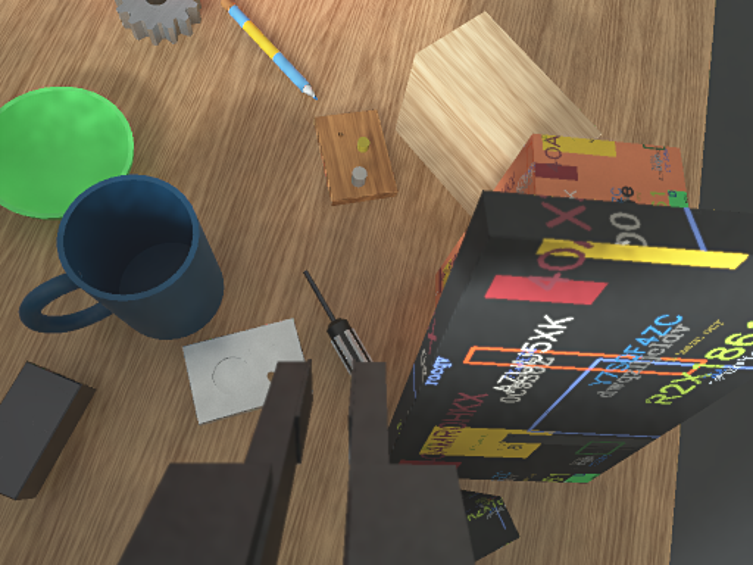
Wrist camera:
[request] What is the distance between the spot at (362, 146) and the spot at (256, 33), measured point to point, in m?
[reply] 0.124 m.
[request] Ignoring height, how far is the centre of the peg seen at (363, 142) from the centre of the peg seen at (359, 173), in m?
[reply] 0.027 m.
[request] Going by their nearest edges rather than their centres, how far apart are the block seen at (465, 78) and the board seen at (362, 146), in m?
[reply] 0.012 m.
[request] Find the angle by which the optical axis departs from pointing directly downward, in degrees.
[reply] 19°.
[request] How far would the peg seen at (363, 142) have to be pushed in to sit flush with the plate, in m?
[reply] 0.007 m.
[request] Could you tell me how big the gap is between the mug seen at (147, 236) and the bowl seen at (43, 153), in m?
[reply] 0.027 m.
